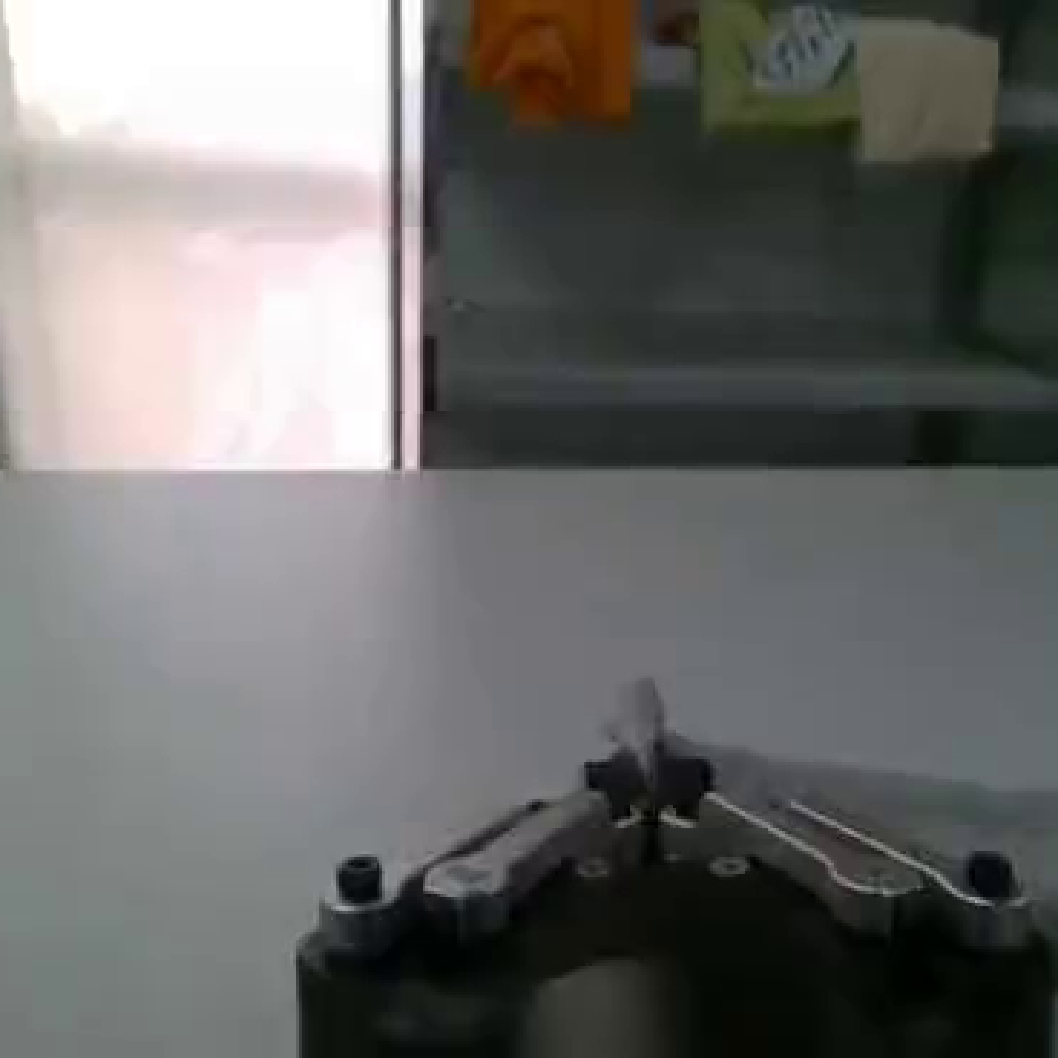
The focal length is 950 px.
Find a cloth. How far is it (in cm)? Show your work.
Location: (547, 44)
Endpoints: (470, 61), (633, 61)
Span in pixels = 633 - 470 = 163 px
Actual span ≈ 17.7 cm
Depth = focal length × actual span / span in pixels = 950 × 17.7 / 163 = 103.2 cm
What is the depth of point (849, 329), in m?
1.533
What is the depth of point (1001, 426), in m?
1.520
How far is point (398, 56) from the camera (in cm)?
143.9
